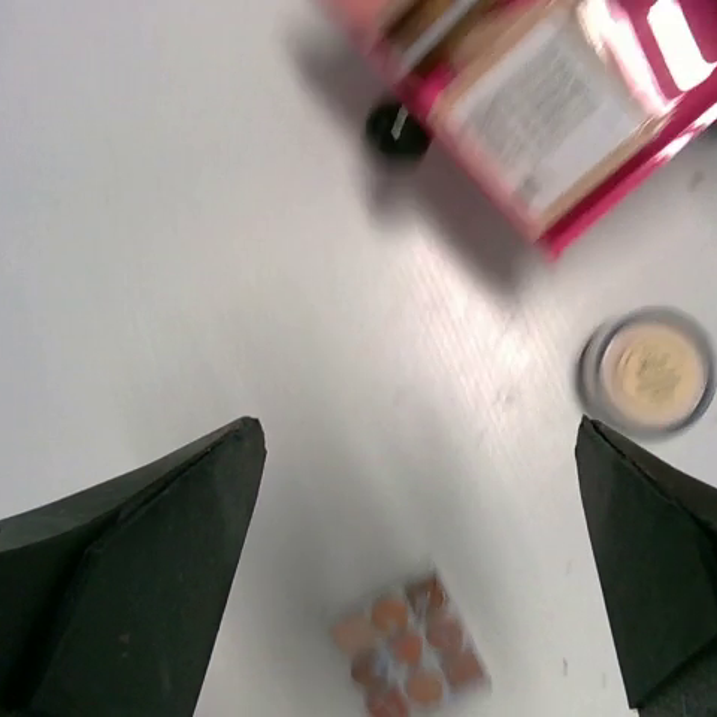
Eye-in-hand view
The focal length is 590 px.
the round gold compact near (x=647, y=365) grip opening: 66 mm.
